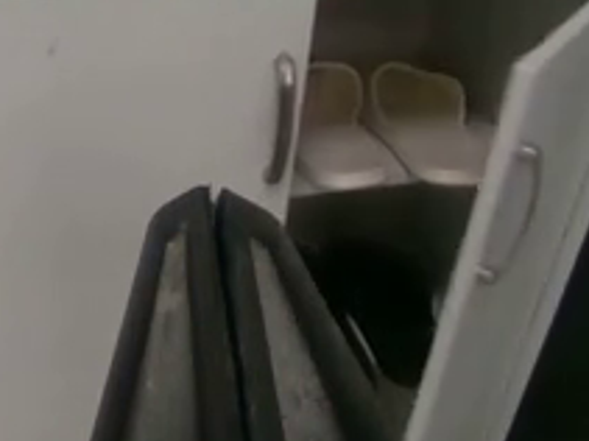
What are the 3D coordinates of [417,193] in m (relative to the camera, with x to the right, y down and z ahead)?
(0.113, -0.024, 0.915)

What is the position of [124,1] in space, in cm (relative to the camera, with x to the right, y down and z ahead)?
(-9.5, -12.0, 49.6)

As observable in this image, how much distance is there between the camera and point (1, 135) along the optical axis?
0.506 m

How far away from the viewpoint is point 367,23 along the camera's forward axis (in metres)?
0.842

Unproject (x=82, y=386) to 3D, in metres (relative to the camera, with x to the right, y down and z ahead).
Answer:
(-0.154, 0.120, 0.638)

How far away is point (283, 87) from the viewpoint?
56.6 cm

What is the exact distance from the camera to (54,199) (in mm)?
545

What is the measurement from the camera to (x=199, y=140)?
0.565 m

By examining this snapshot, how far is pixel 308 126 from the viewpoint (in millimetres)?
739

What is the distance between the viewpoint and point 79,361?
2.051 feet

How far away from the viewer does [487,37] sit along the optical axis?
0.793m

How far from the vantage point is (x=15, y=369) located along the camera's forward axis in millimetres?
606
